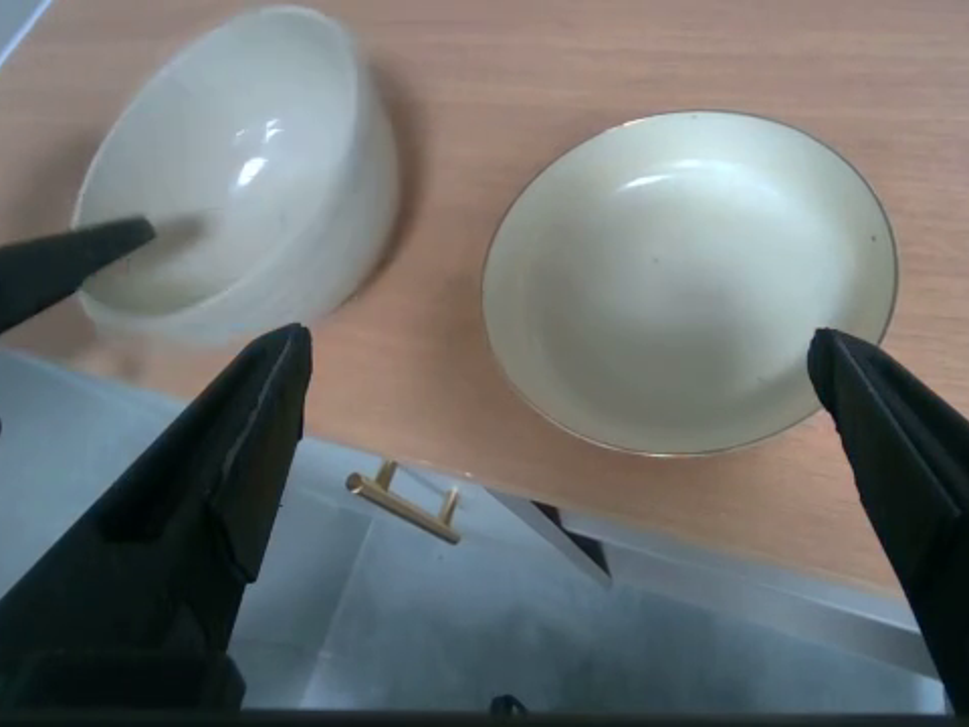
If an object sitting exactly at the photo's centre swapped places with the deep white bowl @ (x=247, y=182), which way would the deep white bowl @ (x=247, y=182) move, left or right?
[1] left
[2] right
[2] right
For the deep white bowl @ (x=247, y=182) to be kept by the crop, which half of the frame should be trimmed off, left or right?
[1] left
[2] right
[2] right
